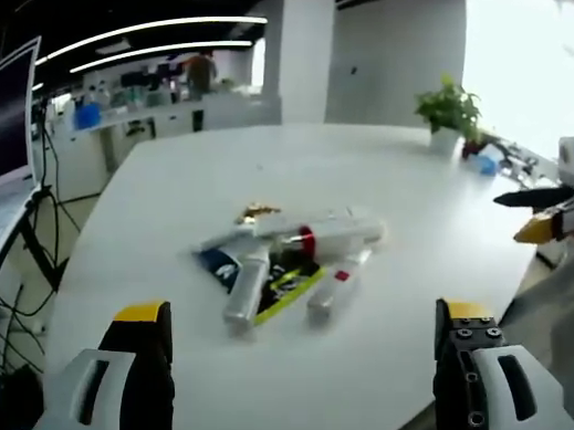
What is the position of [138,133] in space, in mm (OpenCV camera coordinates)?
(-2504, -1333, 3191)

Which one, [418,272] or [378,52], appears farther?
[378,52]

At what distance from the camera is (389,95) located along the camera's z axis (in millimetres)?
2390

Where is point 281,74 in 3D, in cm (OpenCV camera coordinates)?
(-7.3, -160.4, 234.7)

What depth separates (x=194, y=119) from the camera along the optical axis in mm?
1959

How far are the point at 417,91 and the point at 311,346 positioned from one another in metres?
2.758

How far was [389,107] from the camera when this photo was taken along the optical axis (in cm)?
245.7

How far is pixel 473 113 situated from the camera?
0.716 meters

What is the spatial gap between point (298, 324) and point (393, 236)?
9.00 inches

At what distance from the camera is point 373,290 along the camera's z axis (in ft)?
0.883

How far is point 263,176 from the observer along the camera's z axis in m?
0.559

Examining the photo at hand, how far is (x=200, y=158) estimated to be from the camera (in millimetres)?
675

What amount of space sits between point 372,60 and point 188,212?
307.1 cm

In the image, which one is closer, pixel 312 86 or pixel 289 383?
pixel 289 383

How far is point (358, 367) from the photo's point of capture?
18.3cm

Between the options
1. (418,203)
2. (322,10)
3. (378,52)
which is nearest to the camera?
(418,203)

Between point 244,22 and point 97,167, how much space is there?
4.155 meters
